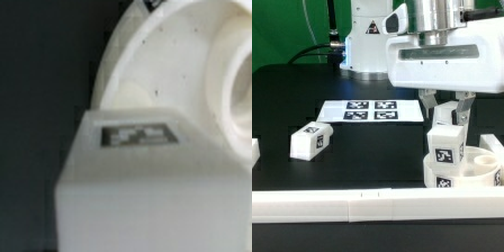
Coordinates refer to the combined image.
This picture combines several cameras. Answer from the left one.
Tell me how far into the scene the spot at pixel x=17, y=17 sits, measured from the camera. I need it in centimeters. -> 13.4
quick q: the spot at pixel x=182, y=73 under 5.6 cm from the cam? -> No
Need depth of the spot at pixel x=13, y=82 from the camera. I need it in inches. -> 5.5
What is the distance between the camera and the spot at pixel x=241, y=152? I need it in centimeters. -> 13.9
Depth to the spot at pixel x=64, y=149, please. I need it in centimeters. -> 15.1
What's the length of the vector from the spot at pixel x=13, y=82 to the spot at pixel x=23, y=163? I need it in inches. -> 1.0
